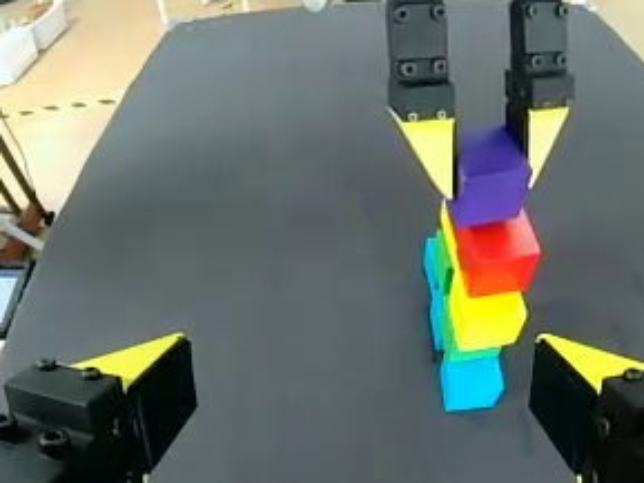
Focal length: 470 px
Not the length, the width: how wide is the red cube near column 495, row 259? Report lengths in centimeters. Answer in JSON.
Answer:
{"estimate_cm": 3.7}
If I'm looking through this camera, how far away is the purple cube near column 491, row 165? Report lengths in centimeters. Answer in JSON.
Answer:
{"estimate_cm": 18.9}
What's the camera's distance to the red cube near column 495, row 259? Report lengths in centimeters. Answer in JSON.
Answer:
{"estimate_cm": 19.7}
